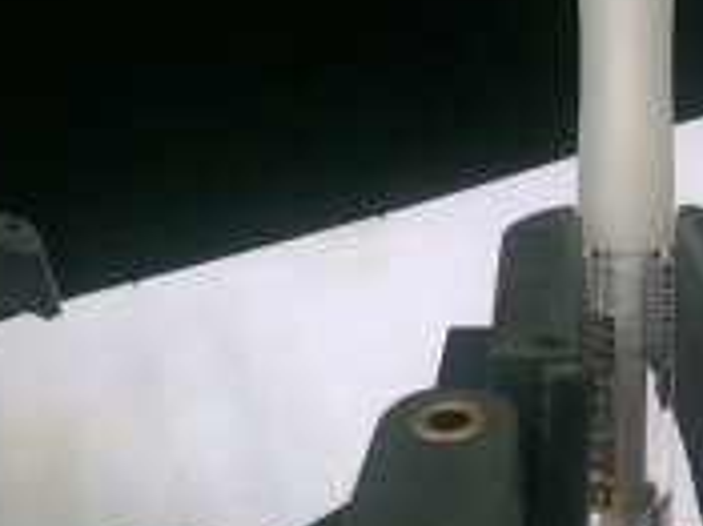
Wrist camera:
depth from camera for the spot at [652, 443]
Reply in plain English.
From where the picture was taken, the spot at [652, 443] is about 8.3 cm away.
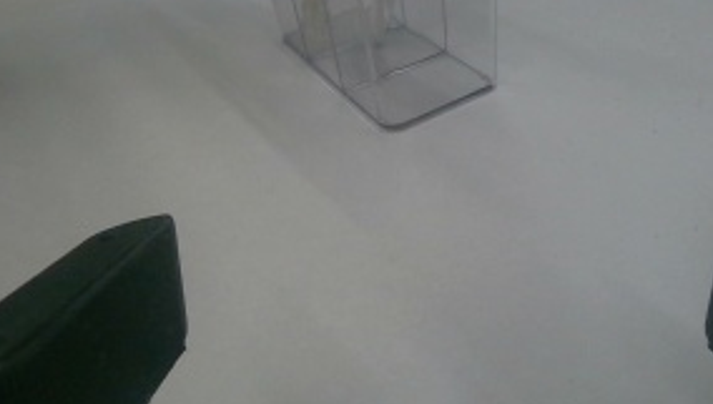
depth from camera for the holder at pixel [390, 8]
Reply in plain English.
From where the picture was taken, the holder at pixel [390, 8] is about 19.6 cm away.
